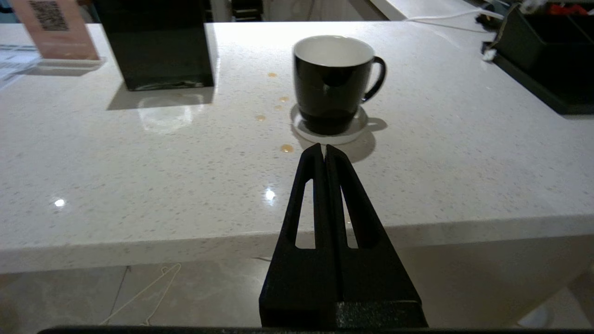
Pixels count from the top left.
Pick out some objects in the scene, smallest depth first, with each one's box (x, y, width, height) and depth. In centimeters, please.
1. black mug: [293, 35, 93, 100], 31.6 cm
2. white coaster: [291, 104, 77, 41], 39.3 cm
3. black box: [94, 0, 120, 90], 42.6 cm
4. black tray: [482, 7, 112, 107], 47.1 cm

